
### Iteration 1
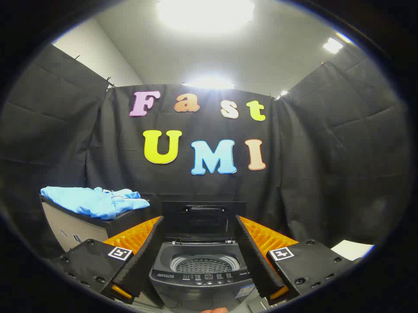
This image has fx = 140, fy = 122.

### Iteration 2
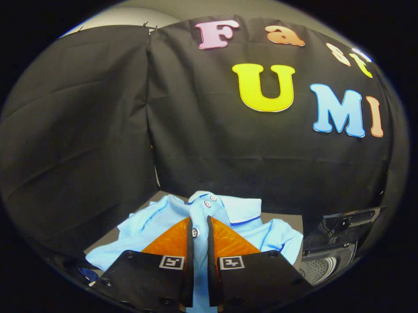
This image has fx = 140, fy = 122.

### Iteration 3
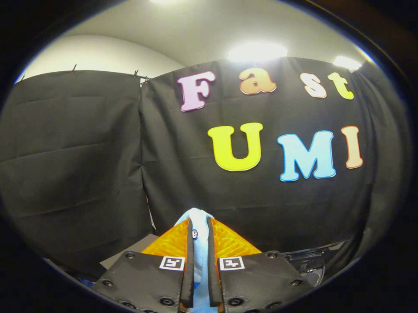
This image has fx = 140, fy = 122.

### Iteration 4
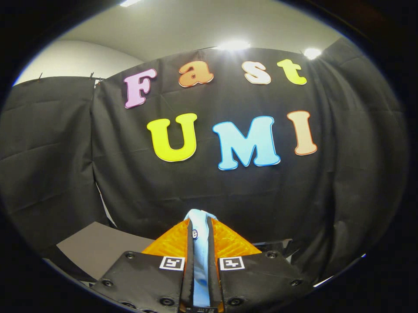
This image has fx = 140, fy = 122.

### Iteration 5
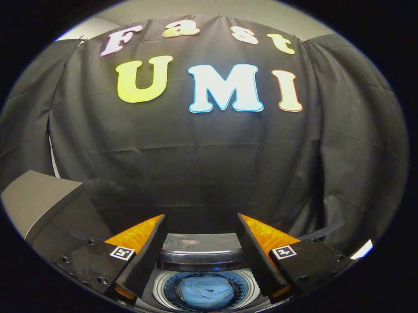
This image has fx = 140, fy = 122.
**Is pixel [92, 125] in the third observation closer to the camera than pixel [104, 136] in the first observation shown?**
Yes

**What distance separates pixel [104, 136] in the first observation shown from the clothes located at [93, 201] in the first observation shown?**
0.895 m

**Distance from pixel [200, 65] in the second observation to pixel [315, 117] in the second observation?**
0.669 m

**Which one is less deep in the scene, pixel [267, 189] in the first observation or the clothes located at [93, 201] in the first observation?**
The clothes located at [93, 201] in the first observation

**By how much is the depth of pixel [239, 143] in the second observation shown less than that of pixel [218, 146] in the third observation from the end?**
0.111 m

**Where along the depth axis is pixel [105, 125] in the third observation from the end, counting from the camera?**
0.679 m

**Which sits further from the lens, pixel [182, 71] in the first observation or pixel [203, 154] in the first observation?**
Pixel [182, 71] in the first observation

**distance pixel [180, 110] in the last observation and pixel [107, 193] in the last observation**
0.704 m

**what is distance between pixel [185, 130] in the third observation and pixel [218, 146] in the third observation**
0.240 m

